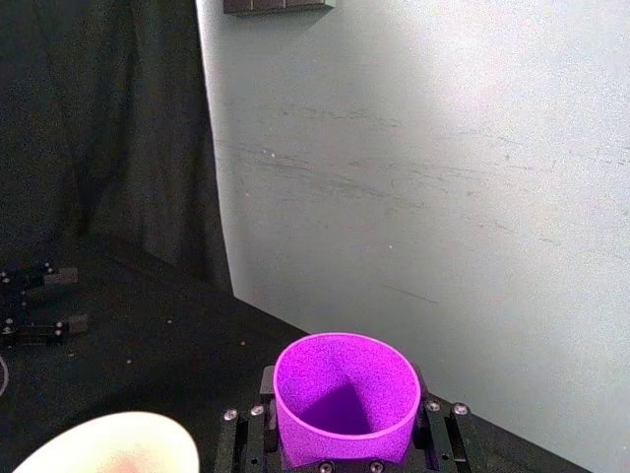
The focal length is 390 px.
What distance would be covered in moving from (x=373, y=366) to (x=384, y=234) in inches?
25.45

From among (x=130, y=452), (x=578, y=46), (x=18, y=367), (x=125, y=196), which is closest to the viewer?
(x=130, y=452)

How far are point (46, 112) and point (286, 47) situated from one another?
503 mm

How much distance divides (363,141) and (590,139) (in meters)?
0.37

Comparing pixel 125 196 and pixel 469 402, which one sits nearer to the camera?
pixel 469 402

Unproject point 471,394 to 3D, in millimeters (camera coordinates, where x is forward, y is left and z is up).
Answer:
(780, -317, -319)

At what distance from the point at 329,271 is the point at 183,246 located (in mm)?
392

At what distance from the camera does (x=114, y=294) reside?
646mm

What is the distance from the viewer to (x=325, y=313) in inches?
37.89

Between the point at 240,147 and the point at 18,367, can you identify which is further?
the point at 240,147

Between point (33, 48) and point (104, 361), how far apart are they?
62.1 centimetres

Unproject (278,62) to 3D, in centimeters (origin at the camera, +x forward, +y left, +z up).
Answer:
(83.5, 7.8, 37.7)

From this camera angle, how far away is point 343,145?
79.2cm

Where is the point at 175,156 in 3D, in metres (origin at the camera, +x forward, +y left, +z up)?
(0.947, 0.339, 0.198)

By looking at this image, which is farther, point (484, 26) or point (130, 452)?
point (484, 26)

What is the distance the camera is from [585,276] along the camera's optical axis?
1.963 feet

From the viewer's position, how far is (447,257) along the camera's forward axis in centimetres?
72.6

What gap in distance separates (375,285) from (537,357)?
327 millimetres

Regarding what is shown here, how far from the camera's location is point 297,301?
1009 mm

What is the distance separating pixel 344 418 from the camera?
16.6 centimetres

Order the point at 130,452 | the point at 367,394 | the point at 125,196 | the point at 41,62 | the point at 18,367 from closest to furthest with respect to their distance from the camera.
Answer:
the point at 367,394, the point at 130,452, the point at 18,367, the point at 41,62, the point at 125,196

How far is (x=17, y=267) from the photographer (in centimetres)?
72.1

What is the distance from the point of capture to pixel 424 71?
658mm
